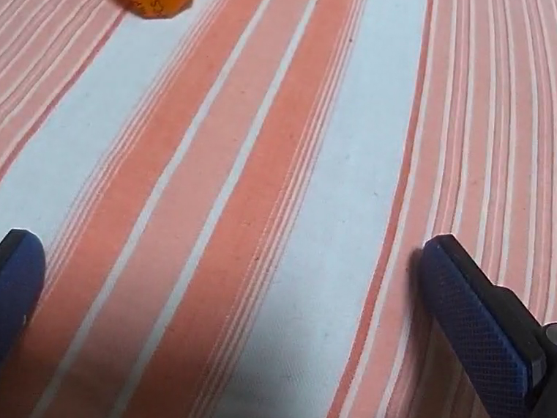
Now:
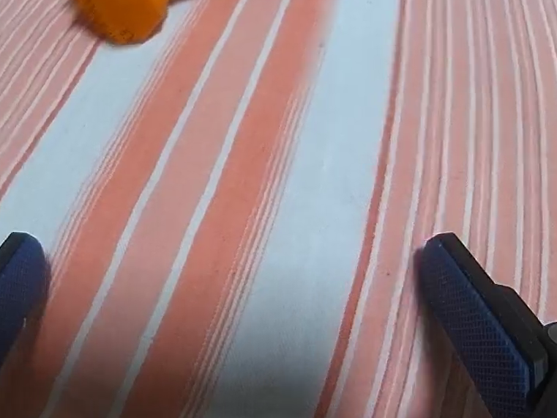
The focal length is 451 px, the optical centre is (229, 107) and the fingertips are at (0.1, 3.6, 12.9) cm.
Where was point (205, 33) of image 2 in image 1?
[235, 14]
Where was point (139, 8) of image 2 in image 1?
out of view
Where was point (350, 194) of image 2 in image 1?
[374, 189]
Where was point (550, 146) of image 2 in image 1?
out of view
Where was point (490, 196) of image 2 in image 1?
[505, 204]
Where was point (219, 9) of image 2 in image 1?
out of view
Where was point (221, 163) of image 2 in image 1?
[248, 145]
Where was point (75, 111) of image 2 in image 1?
[96, 77]
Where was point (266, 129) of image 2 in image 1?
[294, 116]
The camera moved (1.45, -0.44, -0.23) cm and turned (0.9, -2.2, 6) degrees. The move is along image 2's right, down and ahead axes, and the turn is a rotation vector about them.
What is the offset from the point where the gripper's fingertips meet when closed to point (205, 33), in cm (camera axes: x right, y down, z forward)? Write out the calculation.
In image 1: (235, 14)
Lens distortion: small
With the camera's turn undone = (235, 14) rotated by (-0.9, 2.2, -6) degrees = (243, 20)
Shift in x = 243 - 205 = 38 px
Pixels from centre = 243 - 229 = 14 px
Depth = (focal length · move right - pixels from centre · move ahead) / shift = (451 · 1.45 - 14 · (-0.23)) / 38 = (653.95 - (-3.22)) / 38 = 657.17 / 38 = 17.3 cm
Right of the camera = (x - centre x) · depth / focal length = (205 - 229) · 17.3 / 451 = -0.9 cm
Down from the camera = (y - centre y) · depth / focal length = (33 - 107) · 17.3 / 451 = -2.8 cm
From the fingertips = (right, down, depth) - fingertips = (-0.9, -2.8, 17.3) - (0.1, 3.6, 12.9) = (-1.0, -6.4, 4.4) cm
Between the fingers? no
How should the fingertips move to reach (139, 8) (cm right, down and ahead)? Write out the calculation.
In image 1: out of view, so can't triangulate
Depth ≈ 16.3 cm
Right of the camera ≈ -3.4 cm
Down from the camera ≈ -3.7 cm
From the fingertips = (right, down, depth) - fingertips = (-3.4, -3.7, 16.3) - (0.1, 3.6, 12.9) = (-3.5, -7.3, 3.4) cm
Between the fingers? no
